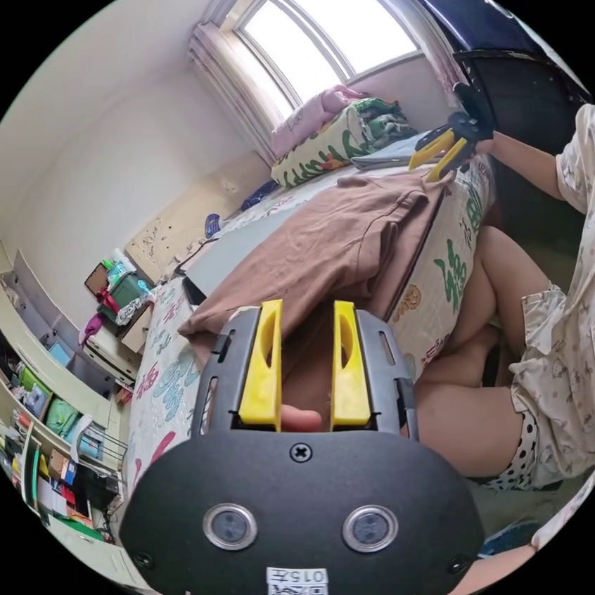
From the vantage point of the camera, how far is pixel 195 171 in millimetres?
2662

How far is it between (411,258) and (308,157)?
1.787 metres

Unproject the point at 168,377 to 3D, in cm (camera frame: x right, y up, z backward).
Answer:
(-38.5, -23.3, -48.5)

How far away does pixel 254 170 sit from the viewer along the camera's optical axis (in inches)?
123.79

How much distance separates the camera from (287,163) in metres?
1.838

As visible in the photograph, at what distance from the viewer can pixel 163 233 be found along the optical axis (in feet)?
8.584

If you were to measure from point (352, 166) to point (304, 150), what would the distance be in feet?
1.962

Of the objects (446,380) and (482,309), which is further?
(482,309)

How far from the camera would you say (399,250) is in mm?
279

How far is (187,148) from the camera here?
2.452 m

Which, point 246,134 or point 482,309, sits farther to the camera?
point 246,134

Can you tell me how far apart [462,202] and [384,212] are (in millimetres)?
345

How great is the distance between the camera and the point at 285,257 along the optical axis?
0.466 metres

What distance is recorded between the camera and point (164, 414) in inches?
14.32

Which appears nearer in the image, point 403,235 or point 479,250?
point 403,235

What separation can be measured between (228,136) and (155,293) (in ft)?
9.568

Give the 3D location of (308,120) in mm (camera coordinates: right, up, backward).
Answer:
(74, 1620, -1372)

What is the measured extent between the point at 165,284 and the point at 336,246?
268.7cm

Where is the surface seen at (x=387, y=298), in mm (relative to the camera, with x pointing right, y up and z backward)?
(117, -1, -238)

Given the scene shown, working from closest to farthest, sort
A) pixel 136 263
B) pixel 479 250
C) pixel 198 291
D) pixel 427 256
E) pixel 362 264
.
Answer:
1. pixel 362 264
2. pixel 427 256
3. pixel 479 250
4. pixel 198 291
5. pixel 136 263

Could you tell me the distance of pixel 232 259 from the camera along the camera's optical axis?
2.897 ft

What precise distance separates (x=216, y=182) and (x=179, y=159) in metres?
0.795

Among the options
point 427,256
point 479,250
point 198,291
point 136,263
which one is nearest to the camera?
point 427,256
